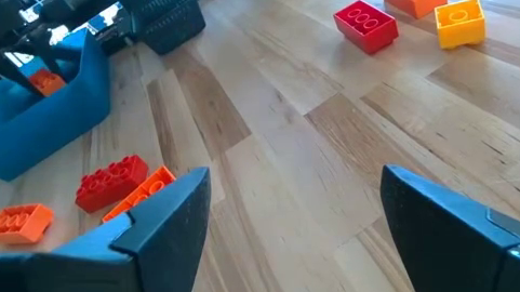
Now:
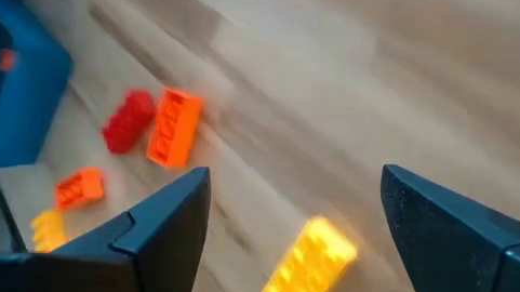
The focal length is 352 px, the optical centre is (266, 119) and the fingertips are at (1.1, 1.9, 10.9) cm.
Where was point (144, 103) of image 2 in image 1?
[136, 171]
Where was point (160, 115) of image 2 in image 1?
[141, 188]
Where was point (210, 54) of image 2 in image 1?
[219, 157]
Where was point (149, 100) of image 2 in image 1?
[143, 170]
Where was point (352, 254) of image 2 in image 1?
out of view
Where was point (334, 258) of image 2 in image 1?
out of view
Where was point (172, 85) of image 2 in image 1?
[170, 166]
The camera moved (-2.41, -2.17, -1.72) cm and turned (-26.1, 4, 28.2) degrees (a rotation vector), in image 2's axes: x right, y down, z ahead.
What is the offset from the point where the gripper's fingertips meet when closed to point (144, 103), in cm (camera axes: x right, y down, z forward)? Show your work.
In image 1: (136, 171)
Lens distortion: small
Corrected for the turn = (136, 171) rotated by (26.1, -4, -28.2) degrees = (110, 77)
Parallax in x = 110 - 144 = -34 px
Pixels from centre = 110 - 266 = -156 px
Depth = (focal length * move right - pixels from centre * move ahead) / parallax = (352 * (-2.41) - (-156) * (-1.72)) / (-34) = (-848.32 - 268.32) / (-34) = -1116.64 / (-34) = 32.8 cm
Right of the camera = (x - centre x) * depth / focal length = (144 - 266) * 32.8 / 352 = -11.4 cm
Down from the camera = (y - centre y) * depth / focal length = (103 - 119) * 32.8 / 352 = -1.5 cm
From the fingertips = (right, down, depth) - fingertips = (-11.4, -1.5, 32.8) - (1.1, 1.9, 10.9) = (-12.5, -3.4, 21.9) cm
Is that point where the fingertips would close? no
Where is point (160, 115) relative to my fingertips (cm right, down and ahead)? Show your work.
In image 1: (141, 188)
Lens distortion: small
Corrected for the turn = (141, 188) rotated by (26.1, -4, -28.2) degrees = (125, 89)
Parallax in x = 125 - 160 = -35 px
Pixels from centre = 125 - 266 = -141 px
Depth = (focal length * move right - pixels from centre * move ahead) / parallax = (352 * (-2.41) - (-141) * (-1.72)) / (-35) = (-848.32 - 242.52) / (-35) = -1090.84 / (-35) = 31.2 cm
Right of the camera = (x - centre x) * depth / focal length = (160 - 266) * 31.2 / 352 = -9.4 cm
Down from the camera = (y - centre y) * depth / focal length = (115 - 119) * 31.2 / 352 = -0.4 cm
From the fingertips = (right, down, depth) - fingertips = (-9.4, -0.4, 31.2) - (1.1, 1.9, 10.9) = (-10.5, -2.3, 20.3) cm
Is that point where the fingertips would close? no
